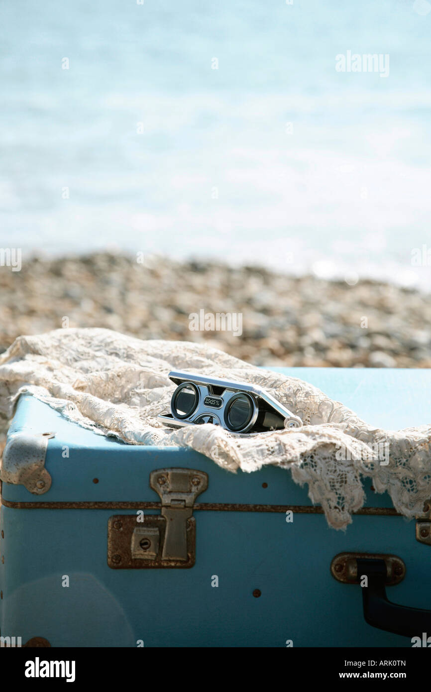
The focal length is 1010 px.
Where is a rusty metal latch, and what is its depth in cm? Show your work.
Pixel: (161, 527)
Opposite edges: (124, 569), (202, 471)
Size in pixels = √((202 − 124)² + (569 − 471)²) = 125 px
Actual size ≈ 7.7 cm
Depth = focal length × actual size ÷ size in pixels = 1010 × 7.7 ÷ 125 = 62.2 cm
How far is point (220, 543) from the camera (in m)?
0.627
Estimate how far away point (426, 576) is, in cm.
63.0
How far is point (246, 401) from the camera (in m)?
0.657
